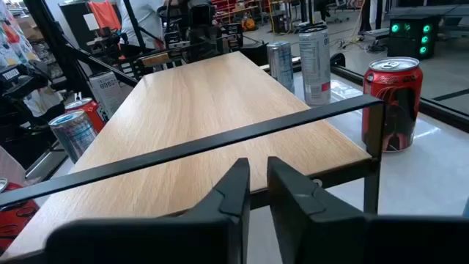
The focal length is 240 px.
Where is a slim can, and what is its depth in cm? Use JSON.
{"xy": [393, 78], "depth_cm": 29.3}
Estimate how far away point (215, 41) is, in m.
0.516
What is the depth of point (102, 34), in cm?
203.9
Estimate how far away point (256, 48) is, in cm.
278.2
